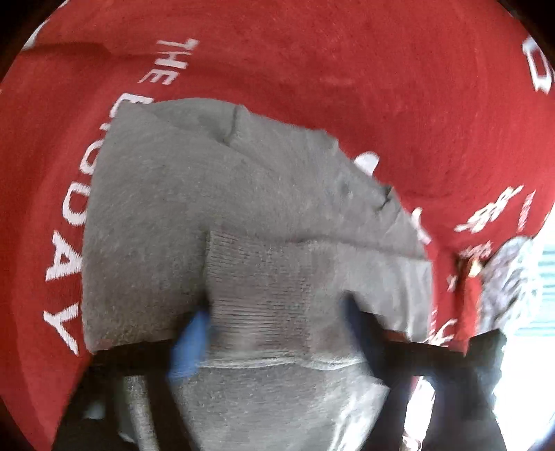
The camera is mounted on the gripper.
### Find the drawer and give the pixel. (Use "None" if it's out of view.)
None

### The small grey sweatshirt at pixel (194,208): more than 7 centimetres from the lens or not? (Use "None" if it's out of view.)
Yes

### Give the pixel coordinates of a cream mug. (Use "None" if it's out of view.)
None

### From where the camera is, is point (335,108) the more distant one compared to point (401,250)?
No

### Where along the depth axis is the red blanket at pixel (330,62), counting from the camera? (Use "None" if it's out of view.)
12.2 centimetres

